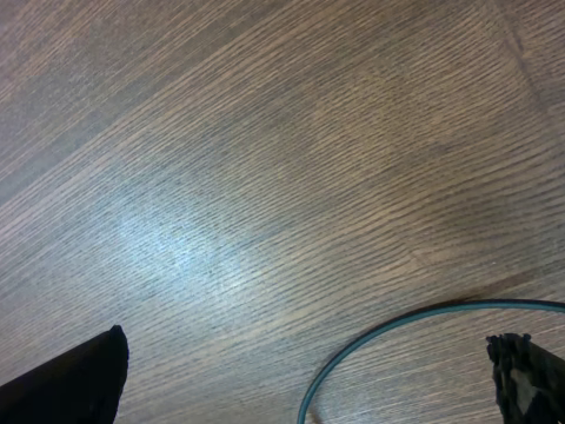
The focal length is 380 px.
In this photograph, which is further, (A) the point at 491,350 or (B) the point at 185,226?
(B) the point at 185,226

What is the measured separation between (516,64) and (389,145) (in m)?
0.06

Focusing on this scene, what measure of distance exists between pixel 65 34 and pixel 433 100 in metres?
0.22

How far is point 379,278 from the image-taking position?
0.19 meters

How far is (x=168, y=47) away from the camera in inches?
8.62

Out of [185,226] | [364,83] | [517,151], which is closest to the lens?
[517,151]

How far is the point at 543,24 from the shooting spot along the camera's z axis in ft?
0.50

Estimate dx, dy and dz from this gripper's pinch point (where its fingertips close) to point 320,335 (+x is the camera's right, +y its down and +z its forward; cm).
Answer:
(1.3, 3.0, 10.6)

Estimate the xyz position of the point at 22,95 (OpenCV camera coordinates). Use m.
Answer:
(-0.168, -0.075, 0.259)

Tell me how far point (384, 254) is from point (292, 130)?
0.258 feet

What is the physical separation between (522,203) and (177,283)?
18.7cm

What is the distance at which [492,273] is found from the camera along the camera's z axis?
6.65 inches

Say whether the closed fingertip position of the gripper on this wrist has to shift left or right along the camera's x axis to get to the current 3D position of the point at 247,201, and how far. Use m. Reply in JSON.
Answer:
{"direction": "left", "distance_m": 0.025}

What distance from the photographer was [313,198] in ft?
0.64

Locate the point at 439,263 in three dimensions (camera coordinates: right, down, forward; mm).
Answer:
(75, 24, 177)

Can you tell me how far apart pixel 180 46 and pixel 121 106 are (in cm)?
5.2

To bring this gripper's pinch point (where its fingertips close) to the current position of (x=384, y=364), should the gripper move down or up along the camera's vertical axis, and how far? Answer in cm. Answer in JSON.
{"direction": "down", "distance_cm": 4.3}

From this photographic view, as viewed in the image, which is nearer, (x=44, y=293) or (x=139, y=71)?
(x=139, y=71)

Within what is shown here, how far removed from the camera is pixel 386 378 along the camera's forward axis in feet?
0.62

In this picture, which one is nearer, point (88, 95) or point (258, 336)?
point (258, 336)

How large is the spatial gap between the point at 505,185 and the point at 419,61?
69mm

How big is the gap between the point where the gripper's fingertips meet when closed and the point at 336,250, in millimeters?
102

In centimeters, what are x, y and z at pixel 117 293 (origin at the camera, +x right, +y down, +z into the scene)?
(-10.3, 5.1, 24.6)

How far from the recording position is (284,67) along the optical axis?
7.71 inches

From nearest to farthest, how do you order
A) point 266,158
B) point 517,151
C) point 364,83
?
1. point 517,151
2. point 364,83
3. point 266,158

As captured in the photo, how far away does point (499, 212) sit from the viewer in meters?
0.17

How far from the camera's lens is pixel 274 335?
0.21 m
